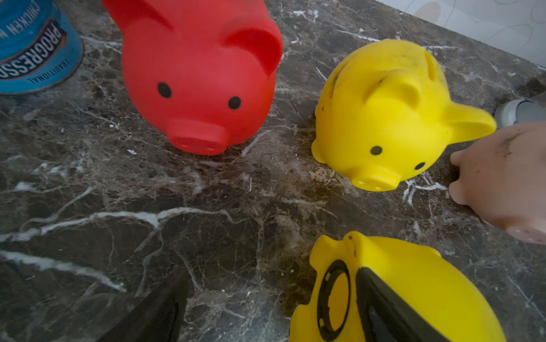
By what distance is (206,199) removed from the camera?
0.166m

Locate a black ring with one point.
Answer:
(324, 298)

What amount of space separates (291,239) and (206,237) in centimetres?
7.4

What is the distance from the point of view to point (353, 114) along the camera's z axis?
135mm

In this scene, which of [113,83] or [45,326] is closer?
[45,326]

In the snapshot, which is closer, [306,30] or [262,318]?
[262,318]

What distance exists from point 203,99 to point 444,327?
6.15 inches

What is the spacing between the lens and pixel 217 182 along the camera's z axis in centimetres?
17.3

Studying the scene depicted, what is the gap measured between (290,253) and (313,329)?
5.8cm

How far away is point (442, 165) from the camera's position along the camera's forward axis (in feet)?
0.840

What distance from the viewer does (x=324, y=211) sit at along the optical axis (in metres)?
0.192

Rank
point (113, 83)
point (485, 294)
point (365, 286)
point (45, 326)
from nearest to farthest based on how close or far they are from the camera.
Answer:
point (365, 286) < point (45, 326) < point (113, 83) < point (485, 294)

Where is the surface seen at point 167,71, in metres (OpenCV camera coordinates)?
(-0.052, -0.046, 0.096)

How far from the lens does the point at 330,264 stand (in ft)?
0.408

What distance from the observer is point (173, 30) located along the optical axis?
89mm

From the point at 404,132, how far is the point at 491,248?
0.793ft

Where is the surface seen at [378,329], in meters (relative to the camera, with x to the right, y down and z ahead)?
(0.045, 0.062, 0.079)

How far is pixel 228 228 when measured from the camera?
16.4 cm
